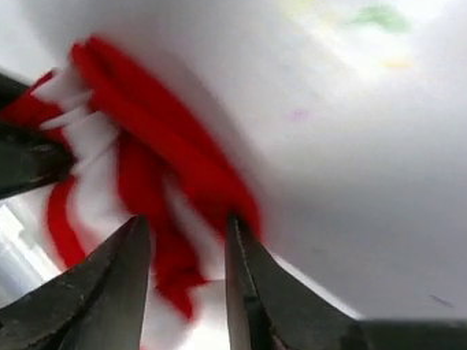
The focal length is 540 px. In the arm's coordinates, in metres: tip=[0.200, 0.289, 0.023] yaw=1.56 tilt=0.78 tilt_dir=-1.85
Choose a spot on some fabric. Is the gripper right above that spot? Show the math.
Fabric: at (147, 159)
Spot straight below the gripper: (198, 221)
Error right in the picture ≈ -0.017 m
Error up in the picture ≈ 0.014 m
Picture right, in the arm's axes = (cos(yaw), sin(yaw)) = (cos(1.56), sin(1.56)) = (0.011, 1.000)
Picture up, in the arm's axes = (-sin(yaw), cos(yaw)) = (-1.000, 0.011)
Move = error right × picture right + error up × picture up = -0.017 × (0.011, 1.000) + 0.014 × (-1.000, 0.011) = (-0.014, -0.017) m
New position = tip + move = (0.200, 0.289) + (-0.014, -0.017) = (0.186, 0.272) m
Distance to move = √((-0.014)² + (-0.017)²) = 0.022 m
Lined up (within 0.02 m)? 0.022 ≥ 0.02, so no
